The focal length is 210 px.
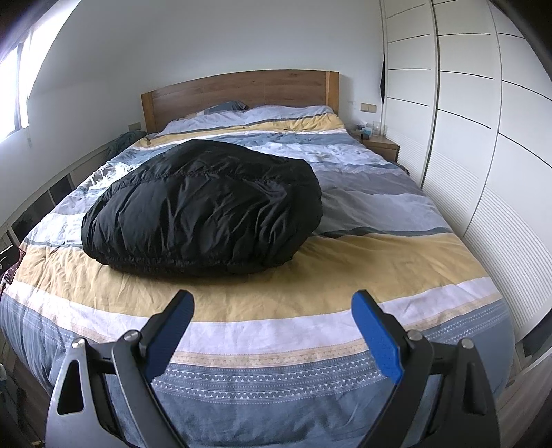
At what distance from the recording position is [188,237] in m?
0.308

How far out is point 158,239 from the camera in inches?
12.18

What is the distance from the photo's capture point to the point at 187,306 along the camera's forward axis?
0.343ft

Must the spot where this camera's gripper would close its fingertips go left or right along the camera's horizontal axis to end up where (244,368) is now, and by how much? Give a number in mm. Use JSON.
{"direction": "left", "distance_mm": 38}

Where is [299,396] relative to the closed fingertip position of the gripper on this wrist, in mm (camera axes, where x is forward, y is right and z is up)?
(73, 32, -166)

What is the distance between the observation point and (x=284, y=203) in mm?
331

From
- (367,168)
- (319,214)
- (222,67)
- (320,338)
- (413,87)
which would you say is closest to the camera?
(320,338)

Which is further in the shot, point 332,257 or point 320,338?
point 332,257

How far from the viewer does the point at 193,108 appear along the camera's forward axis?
1612 millimetres

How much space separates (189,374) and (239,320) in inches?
4.45

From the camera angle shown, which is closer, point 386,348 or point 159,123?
point 386,348

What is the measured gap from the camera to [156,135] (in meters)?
1.465

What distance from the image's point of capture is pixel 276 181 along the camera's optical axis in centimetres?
37.4

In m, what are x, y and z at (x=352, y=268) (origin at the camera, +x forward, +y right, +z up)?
(0.361, 0.144, -0.066)

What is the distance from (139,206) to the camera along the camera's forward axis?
0.320 m

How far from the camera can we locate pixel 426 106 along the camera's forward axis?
3.348 feet

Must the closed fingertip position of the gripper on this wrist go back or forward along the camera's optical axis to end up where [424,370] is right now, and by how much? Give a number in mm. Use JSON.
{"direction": "back", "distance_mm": 83}

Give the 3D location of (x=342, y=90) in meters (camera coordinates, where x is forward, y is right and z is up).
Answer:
(1.564, 0.636, 1.304)

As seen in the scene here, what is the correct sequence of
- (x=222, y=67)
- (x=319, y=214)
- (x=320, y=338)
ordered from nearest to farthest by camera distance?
1. (x=320, y=338)
2. (x=319, y=214)
3. (x=222, y=67)

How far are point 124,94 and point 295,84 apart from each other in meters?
1.741

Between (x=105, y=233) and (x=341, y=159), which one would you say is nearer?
(x=105, y=233)

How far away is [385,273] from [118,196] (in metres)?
0.545

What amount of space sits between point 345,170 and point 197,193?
574 mm

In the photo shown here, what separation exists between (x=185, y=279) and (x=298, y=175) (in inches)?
11.80

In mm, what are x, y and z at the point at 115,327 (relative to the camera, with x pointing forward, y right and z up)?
(265, -276, -167)

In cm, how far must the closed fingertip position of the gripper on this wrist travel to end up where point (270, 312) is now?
19.5

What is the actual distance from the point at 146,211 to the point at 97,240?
0.472 ft
